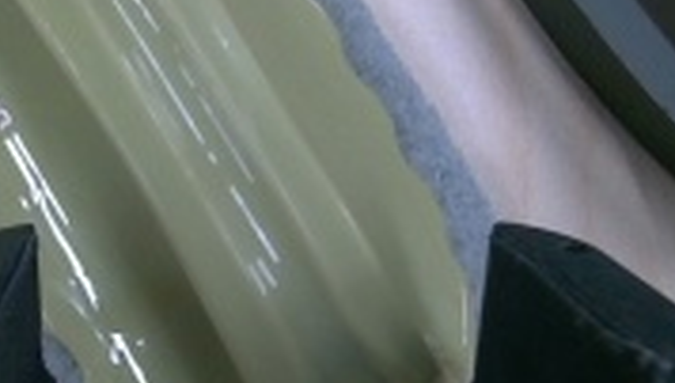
How far is the surface at (x=491, y=202) beyond the surface at (x=282, y=47) as seen from the camera? Use a full sentence.
Along the optical axis, the surface at (x=491, y=202) is offset behind the surface at (x=282, y=47) by 6.2 cm.

Need depth of the surface at (x=96, y=115) from the camera. Use a full sentence.
From the look of it, the surface at (x=96, y=115) is 9.6 cm from the camera.

How far is the surface at (x=491, y=89) from where the picture was taken? Use a full sentence.
The distance from the camera to the surface at (x=491, y=89) is 16.7 cm.

does the surface at (x=464, y=9) sit further than 10 cm away from the lens
Yep

I want to know how far the surface at (x=491, y=89) is from the surface at (x=464, y=9). Use a full sentence.
A straight line from the surface at (x=491, y=89) to the surface at (x=464, y=9) would be 1.6 cm long.

need distance the surface at (x=631, y=138) to the surface at (x=491, y=202)
Use a full sentence.
Measured in 3D, the distance from the surface at (x=631, y=138) to the surface at (x=491, y=202) is 3.0 cm.

Estimate the camera's range to the surface at (x=631, y=138). Use a full sentence.
Along the camera's viewing axis, the surface at (x=631, y=138) is 17.2 cm out.

The surface at (x=635, y=233) — depth? Use a full sentence.
The surface at (x=635, y=233) lies at roughly 17.1 cm from the camera.

